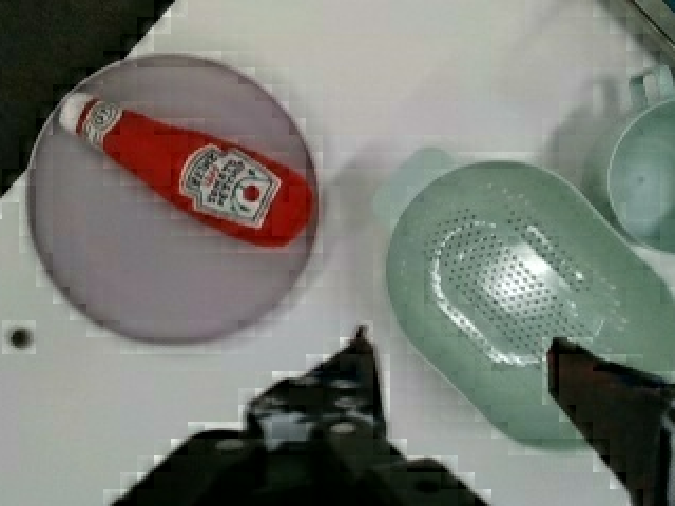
**If you stretched a string from the point at [100, 374] straight to the point at [433, 285], how long would it be?**
30.5 centimeters

**How far into the scene is the strainer at [528, 317], counting from the camera? Not visible? Then just say "NOT_FOUND".**
56.1 centimeters

**Can you tell how far the point at [484, 281] is from the camera?**
55.7 centimeters

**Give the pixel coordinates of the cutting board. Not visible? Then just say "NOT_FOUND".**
NOT_FOUND

